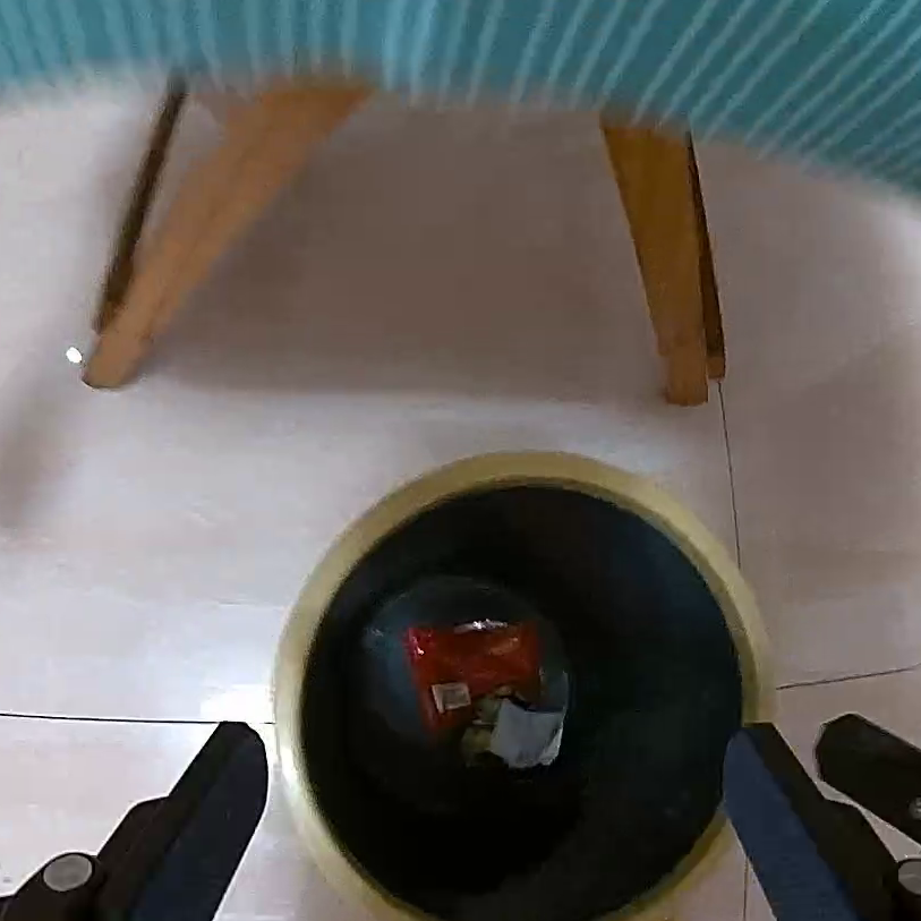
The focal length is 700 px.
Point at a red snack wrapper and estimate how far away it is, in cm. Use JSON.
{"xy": [462, 662], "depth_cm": 50.8}
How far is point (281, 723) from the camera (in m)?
0.280
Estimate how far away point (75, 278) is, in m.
0.514
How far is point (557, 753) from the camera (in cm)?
51.0
